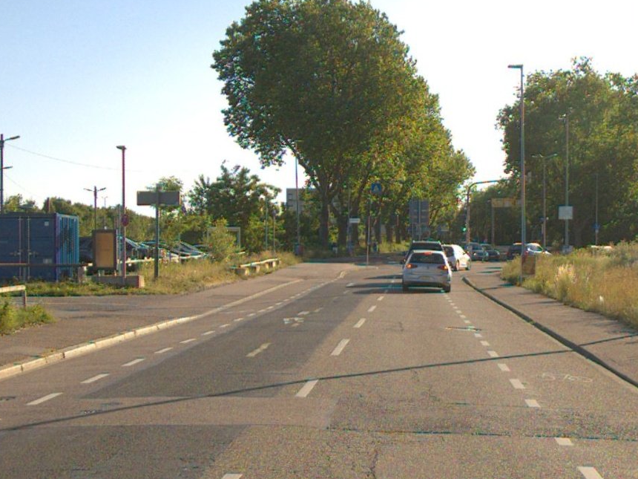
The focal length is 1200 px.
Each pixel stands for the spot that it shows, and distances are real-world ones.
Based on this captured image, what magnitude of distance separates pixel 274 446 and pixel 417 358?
274 inches

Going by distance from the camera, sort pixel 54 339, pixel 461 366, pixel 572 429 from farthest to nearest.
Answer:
pixel 54 339
pixel 461 366
pixel 572 429

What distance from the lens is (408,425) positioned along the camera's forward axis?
10244 millimetres

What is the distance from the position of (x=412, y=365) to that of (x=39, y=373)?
15.1 ft

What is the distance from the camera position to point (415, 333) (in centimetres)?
1995

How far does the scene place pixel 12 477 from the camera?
7.92 meters

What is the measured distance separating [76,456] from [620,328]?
45.8 ft

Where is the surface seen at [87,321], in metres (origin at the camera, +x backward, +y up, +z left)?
(-23.02, -1.50, 4.40)

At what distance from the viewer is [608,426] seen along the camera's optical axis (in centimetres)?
1030

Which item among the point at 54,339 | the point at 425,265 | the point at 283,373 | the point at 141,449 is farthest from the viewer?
the point at 425,265

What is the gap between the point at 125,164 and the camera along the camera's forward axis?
131 ft

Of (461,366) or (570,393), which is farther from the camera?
(461,366)

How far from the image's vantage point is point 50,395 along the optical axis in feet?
40.5

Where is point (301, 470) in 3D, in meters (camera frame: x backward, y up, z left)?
(-8.00, -1.47, 0.12)

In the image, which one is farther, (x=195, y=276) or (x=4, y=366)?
(x=195, y=276)

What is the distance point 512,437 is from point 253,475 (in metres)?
2.63

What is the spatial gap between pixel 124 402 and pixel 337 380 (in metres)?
2.60

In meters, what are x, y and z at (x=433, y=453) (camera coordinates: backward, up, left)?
(-8.79, -1.50, -0.84)

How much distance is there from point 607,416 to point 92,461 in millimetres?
4838

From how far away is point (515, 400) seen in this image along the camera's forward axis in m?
11.8

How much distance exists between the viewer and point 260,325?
21.7 m

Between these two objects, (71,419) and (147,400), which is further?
(147,400)

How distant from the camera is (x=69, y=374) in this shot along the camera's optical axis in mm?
14563
